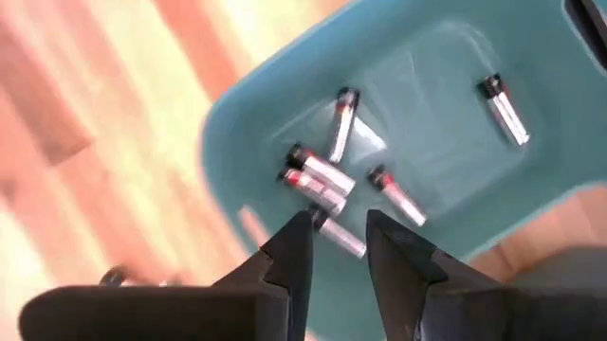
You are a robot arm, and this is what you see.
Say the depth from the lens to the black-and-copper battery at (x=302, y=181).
20.7 cm
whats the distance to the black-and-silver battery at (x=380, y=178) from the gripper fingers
10.8 cm
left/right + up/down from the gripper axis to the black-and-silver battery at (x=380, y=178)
right 3.9 cm / down 2.0 cm
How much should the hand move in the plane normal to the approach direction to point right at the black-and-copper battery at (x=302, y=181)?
left 1.5 cm / down 2.2 cm
